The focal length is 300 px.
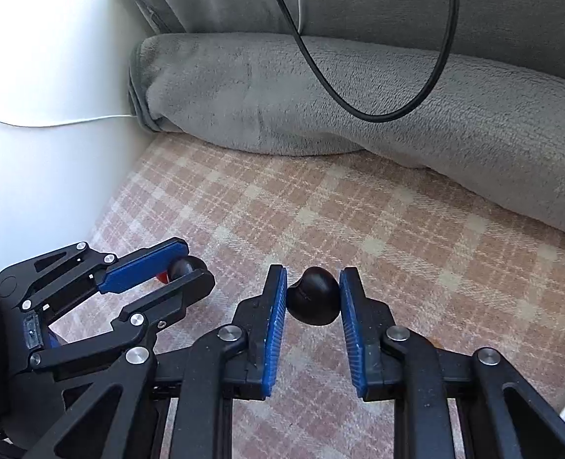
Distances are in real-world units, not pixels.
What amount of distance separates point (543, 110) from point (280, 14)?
185mm

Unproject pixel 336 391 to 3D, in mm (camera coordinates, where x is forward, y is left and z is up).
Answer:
(144, -26, -87)

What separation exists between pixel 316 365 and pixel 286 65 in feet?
0.61

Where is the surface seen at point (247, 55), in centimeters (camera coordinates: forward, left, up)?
(20.0, 2.9, 12.8)

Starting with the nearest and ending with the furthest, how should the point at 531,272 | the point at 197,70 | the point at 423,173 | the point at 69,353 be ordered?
1. the point at 69,353
2. the point at 531,272
3. the point at 423,173
4. the point at 197,70

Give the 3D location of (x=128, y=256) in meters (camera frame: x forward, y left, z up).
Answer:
(0.159, 0.089, -0.017)

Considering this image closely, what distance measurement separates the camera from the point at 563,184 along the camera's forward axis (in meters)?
0.09

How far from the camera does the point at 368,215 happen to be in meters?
0.18

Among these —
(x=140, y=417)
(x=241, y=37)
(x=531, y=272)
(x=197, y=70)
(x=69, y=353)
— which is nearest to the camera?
(x=140, y=417)

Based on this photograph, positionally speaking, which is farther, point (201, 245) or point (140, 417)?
point (201, 245)

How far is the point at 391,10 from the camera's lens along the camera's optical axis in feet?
0.42

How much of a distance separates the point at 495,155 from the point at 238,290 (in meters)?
0.17

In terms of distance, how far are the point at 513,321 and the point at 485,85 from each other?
120 mm

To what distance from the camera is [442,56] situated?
0.277 feet

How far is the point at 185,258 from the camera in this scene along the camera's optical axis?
16.9 centimetres

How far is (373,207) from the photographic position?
179mm

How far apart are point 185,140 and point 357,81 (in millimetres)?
202

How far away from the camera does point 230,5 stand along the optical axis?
192mm

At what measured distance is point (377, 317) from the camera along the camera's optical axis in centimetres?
9.0

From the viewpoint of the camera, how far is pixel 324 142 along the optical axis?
195 millimetres

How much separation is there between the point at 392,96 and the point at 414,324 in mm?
118

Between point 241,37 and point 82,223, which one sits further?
point 82,223

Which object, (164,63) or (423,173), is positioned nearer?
(423,173)
